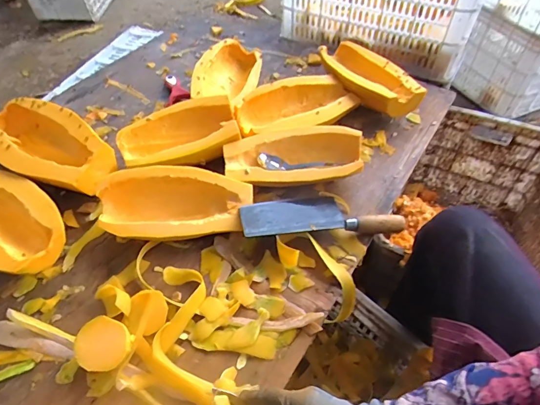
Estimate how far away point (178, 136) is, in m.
0.674
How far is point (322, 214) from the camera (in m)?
0.620
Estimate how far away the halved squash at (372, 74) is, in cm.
81.8
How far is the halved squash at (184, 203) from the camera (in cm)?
61.4
